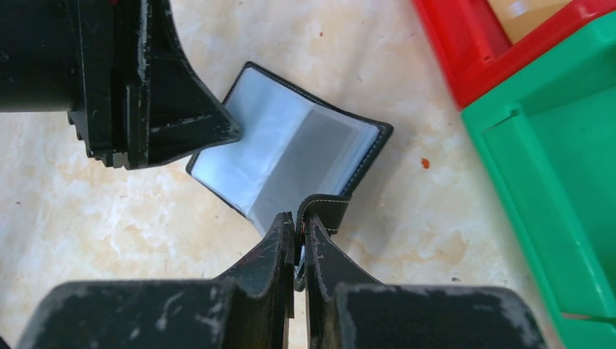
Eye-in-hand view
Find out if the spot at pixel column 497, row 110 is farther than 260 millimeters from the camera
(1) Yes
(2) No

2

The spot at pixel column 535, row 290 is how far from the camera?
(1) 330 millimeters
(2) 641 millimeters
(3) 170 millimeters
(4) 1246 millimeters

3

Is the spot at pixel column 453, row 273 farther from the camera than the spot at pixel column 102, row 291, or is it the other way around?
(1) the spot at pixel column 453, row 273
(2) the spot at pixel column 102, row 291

1

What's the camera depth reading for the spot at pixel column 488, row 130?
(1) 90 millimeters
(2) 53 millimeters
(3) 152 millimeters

3

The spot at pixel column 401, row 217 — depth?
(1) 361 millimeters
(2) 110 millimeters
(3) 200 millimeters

3

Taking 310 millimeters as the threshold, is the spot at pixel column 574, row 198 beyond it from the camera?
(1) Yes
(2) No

2

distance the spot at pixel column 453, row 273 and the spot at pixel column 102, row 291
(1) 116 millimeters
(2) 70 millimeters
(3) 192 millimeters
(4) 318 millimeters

3

